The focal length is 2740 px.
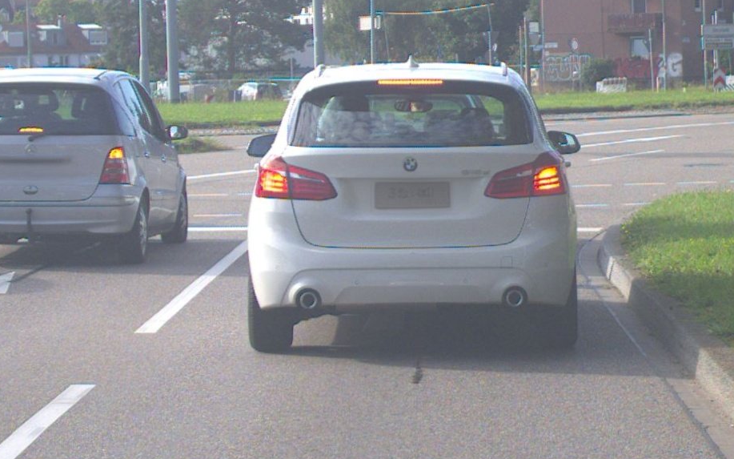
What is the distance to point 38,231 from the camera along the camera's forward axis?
21.5 metres

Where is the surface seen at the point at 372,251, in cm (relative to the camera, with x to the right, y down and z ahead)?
(3, 11, 1427)

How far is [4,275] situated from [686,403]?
364 inches

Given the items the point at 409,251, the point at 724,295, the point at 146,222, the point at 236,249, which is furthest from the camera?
the point at 236,249

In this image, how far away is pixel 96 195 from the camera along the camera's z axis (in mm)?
21450

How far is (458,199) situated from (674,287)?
3.24 metres

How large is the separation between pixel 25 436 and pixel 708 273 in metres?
7.25

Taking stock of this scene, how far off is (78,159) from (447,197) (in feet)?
25.3

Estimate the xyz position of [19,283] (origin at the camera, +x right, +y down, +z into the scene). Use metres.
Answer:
(-2.51, 0.39, 19.94)

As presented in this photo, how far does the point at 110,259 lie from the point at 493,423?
10.7m

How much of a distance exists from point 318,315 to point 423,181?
1067 mm

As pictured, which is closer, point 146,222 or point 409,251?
point 409,251

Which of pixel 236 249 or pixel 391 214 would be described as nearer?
pixel 391 214

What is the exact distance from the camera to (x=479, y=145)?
14411 mm

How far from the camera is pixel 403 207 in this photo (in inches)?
562

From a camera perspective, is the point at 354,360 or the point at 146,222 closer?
the point at 354,360

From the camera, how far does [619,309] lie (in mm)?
17660

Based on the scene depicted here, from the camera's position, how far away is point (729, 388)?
42.0ft

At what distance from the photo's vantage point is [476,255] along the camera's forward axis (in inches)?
560

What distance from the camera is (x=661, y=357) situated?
47.6ft

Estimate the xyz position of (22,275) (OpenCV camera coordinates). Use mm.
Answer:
(-2578, 337, 20621)

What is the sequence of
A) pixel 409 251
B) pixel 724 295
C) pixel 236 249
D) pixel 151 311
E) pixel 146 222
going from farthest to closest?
1. pixel 236 249
2. pixel 146 222
3. pixel 151 311
4. pixel 724 295
5. pixel 409 251

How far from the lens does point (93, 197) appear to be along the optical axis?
2146 centimetres
